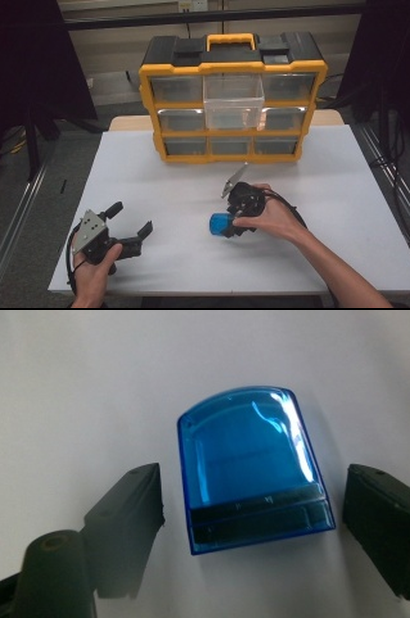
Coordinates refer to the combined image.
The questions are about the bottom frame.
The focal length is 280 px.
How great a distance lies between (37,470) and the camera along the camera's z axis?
0.15 m

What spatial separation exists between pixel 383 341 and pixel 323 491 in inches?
3.08

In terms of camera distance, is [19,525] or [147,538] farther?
[19,525]

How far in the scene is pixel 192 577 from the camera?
11.7cm

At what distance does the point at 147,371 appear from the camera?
0.14 metres

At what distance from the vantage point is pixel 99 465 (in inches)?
5.48

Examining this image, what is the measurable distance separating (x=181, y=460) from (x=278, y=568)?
0.06 m

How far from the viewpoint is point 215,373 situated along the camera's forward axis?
0.13m

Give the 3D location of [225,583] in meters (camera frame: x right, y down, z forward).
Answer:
(0.008, 0.049, 0.113)

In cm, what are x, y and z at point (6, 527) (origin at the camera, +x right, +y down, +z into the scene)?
(-9.8, 3.1, 14.5)

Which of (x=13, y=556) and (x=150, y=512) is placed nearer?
(x=150, y=512)

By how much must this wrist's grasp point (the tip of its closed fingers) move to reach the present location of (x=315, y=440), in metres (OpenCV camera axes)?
(0.029, -0.016, 0.003)

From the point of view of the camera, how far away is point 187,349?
0.14 metres

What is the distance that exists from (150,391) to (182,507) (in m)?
0.06

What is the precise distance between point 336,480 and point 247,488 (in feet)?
0.14

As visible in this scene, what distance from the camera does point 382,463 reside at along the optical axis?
0.347ft

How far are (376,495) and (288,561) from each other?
1.95 inches

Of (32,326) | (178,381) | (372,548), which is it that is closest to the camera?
(372,548)

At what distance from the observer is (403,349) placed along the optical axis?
0.11 metres

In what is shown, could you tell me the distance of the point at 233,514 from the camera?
95 millimetres

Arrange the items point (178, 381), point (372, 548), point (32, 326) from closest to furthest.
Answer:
point (372, 548) < point (178, 381) < point (32, 326)

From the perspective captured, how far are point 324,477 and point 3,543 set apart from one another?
0.509 feet

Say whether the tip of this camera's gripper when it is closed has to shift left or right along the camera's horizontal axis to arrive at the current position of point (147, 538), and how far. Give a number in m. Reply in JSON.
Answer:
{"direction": "left", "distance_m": 0.035}

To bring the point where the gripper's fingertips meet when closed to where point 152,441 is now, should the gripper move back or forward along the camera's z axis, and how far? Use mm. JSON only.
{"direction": "forward", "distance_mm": 23}

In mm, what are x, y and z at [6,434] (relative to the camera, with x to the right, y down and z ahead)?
(-106, -15, 157)

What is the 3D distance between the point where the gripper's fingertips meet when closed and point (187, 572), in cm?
4.7

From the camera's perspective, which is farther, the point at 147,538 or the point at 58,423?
the point at 58,423
